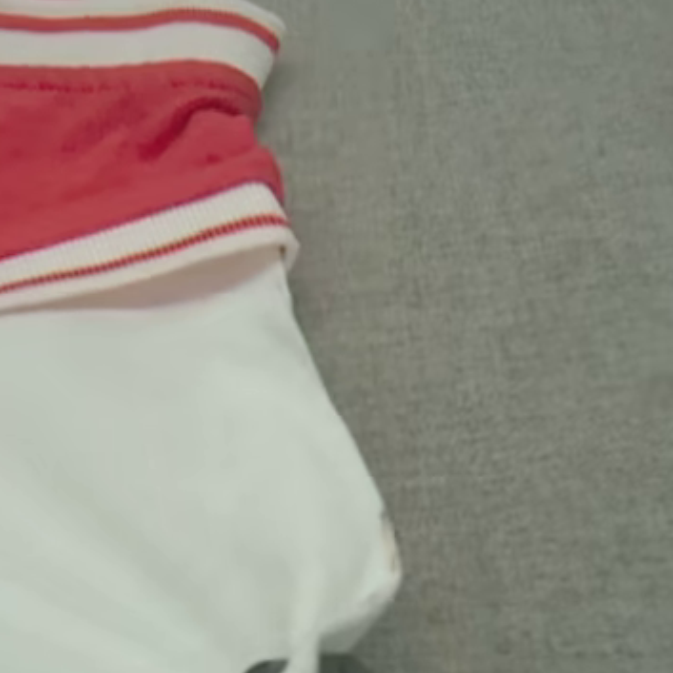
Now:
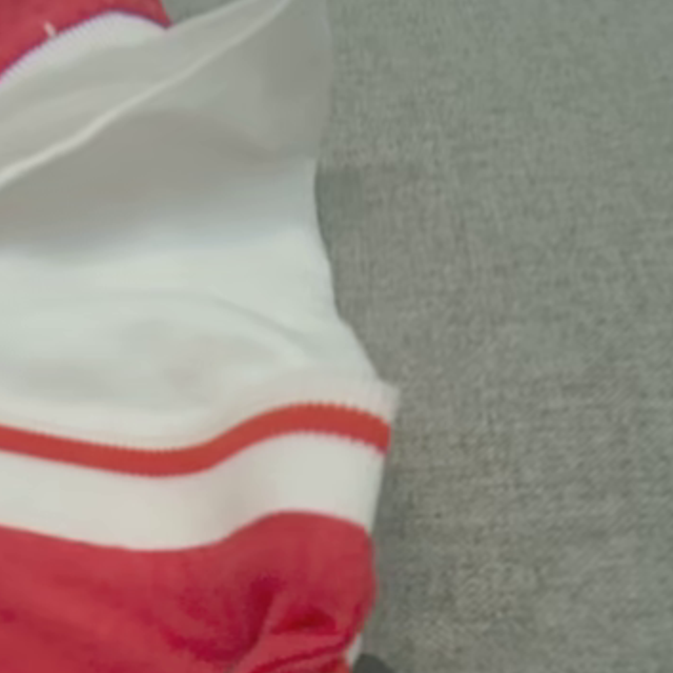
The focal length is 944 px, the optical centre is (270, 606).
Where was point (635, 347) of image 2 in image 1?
[412, 35]
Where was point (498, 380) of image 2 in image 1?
[327, 57]
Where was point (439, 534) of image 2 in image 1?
[285, 126]
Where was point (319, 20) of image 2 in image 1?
out of view
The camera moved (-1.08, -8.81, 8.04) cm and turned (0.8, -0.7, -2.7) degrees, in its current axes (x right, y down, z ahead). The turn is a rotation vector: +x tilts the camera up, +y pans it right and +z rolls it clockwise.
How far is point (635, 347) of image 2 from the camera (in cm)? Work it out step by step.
Same point in image 1: (412, 35)
Lens distortion: small
With the camera's turn undone = (412, 35) rotated by (-0.8, 0.7, 2.7) degrees = (449, 59)
Parallax in y = 59 - 347 = -288 px
Pixels from centre = 59 - 606 = -547 px
Depth = (focal length * move down - pixels from centre * move ahead) / parallax = (944 * (-8.81) - (-547) * 8.04) / (-288) = (-8316.64 - (-4397.88)) / (-288) = -3918.76 / (-288) = 13.6 cm
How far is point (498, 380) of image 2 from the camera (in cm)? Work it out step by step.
Same point in image 1: (327, 57)
Lens distortion: small
With the camera's turn undone = (327, 57) rotated by (-0.8, 0.7, 2.7) degrees = (363, 77)
Parallax in y = 77 - 380 = -303 px
Pixels from centre = 77 - 606 = -529 px
Depth = (focal length * move down - pixels from centre * move ahead) / parallax = (944 * (-8.81) - (-529) * 8.04) / (-303) = (-8316.64 - (-4253.16)) / (-303) = -4063.48 / (-303) = 13.4 cm
